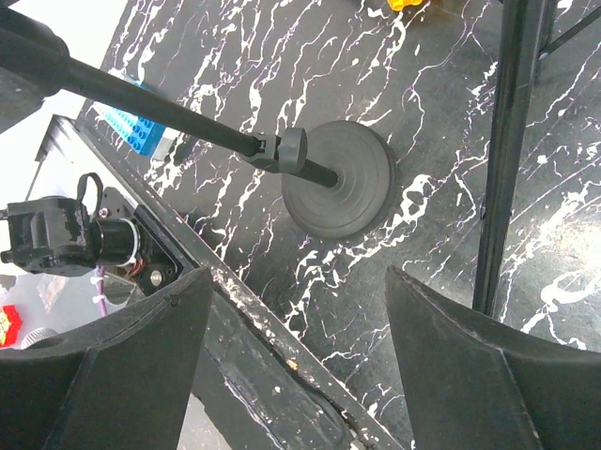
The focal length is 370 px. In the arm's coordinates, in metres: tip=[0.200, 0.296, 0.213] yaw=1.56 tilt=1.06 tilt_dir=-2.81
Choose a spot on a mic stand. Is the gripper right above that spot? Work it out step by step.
Mic stand: at (343, 183)
Where the gripper would land: (416, 272)
Offset right in the picture ≈ -0.066 m
Offset up in the picture ≈ 0.084 m
Picture right, in the arm's axes = (cos(yaw), sin(yaw)) = (cos(1.56), sin(1.56)) = (0.011, 1.000)
Picture up, in the arm's axes = (-sin(yaw), cos(yaw)) = (-1.000, 0.011)
Move = offset right × picture right + offset up × picture up = -0.066 × (0.011, 1.000) + 0.084 × (-1.000, 0.011) = (-0.085, -0.065) m
Target = tip + move = (0.200, 0.296) + (-0.085, -0.065) = (0.115, 0.231) m
Length of the move = √((-0.085)² + (-0.065)²) = 0.107 m
Lined up (within 0.02 m)? 0.107 ≥ 0.02, so no
